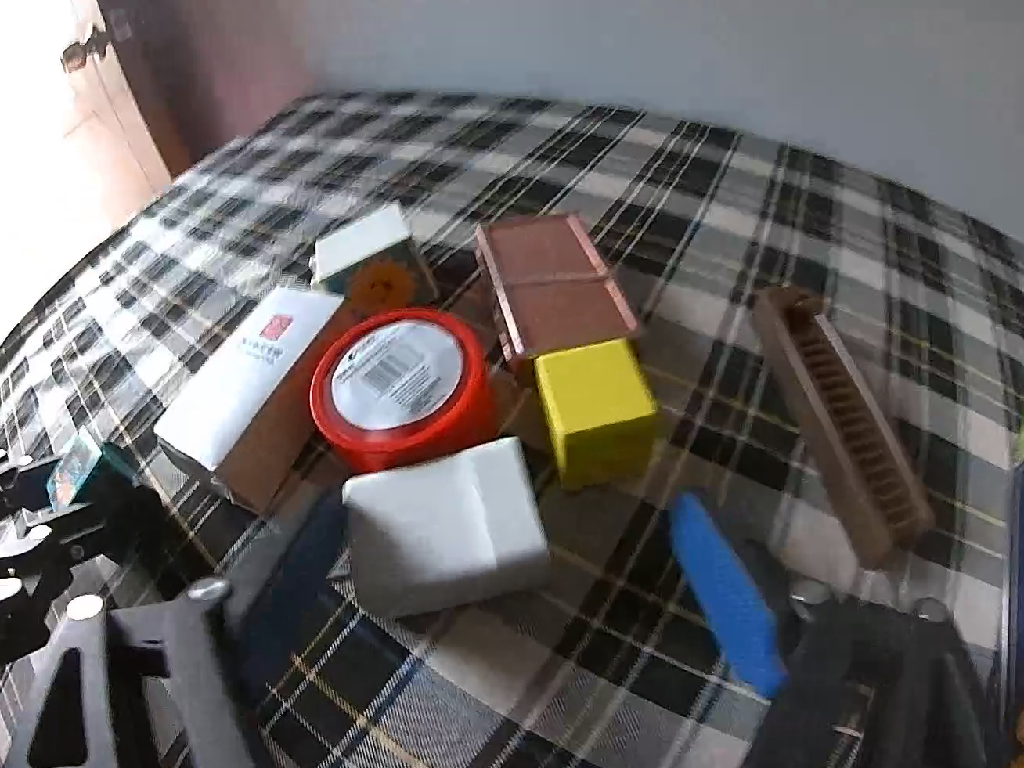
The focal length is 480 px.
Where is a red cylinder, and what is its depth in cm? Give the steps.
Position in the image: (398, 391)
Endpoints: (310, 410), (486, 366)
Size in the image = sqrt((486 - 310)^2 + (410 - 366)^2) = 181 px
True size ≈ 5.3 cm
Distance = focal length * true size / size in the image = 480 * 5.3 / 181 = 14.1 cm
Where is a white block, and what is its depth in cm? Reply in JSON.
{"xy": [442, 533], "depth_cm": 10.7}
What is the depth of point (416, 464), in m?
0.121
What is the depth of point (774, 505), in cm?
11.8
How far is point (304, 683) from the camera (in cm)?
10.1
